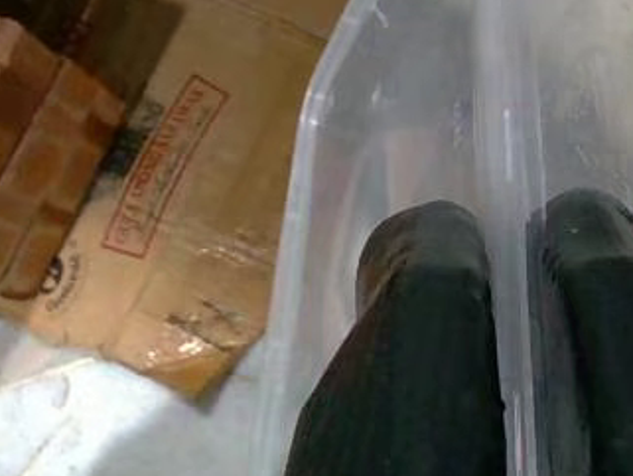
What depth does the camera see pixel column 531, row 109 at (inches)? 3.8 inches.
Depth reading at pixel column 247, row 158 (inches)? 29.1 inches.
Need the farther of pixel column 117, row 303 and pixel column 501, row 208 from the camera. Pixel column 117, row 303.
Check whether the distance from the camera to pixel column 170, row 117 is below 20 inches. No.
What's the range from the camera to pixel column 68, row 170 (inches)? 28.1 inches.
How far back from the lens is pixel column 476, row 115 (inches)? 3.9 inches.
